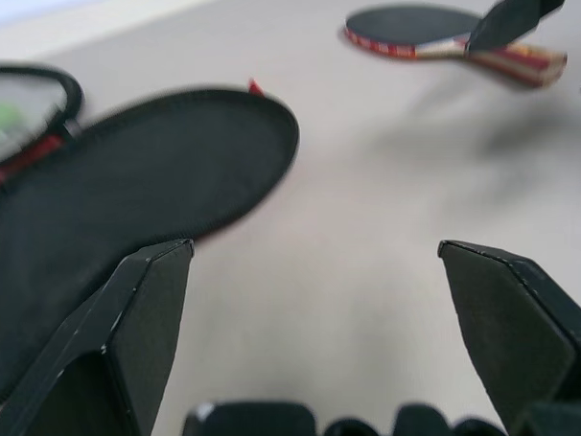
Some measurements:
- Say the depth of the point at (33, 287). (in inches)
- 7.5in.
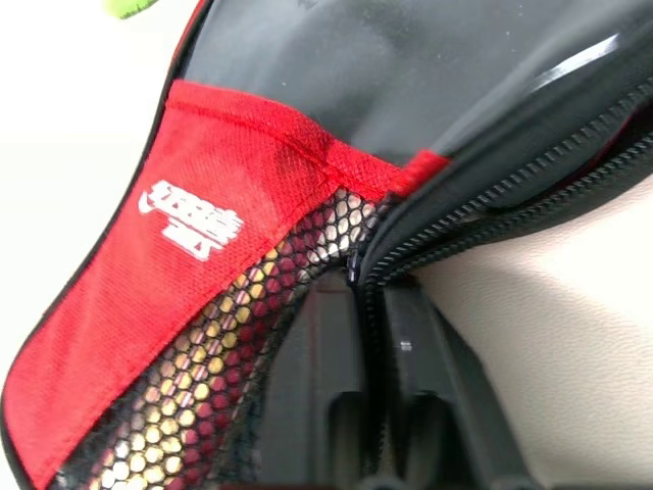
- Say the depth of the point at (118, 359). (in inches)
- 3.8in.
